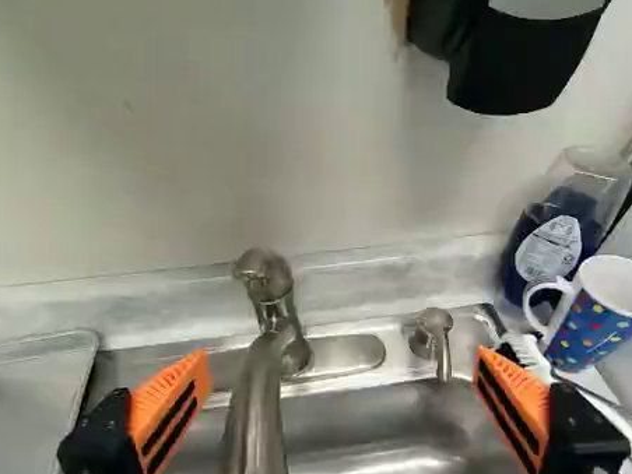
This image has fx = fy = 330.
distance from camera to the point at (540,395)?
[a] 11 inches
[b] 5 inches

[b] 5 inches

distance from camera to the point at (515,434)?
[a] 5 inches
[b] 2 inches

[a] 5 inches

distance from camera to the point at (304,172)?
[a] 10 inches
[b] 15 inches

[b] 15 inches

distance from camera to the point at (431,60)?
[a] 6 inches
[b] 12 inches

[b] 12 inches

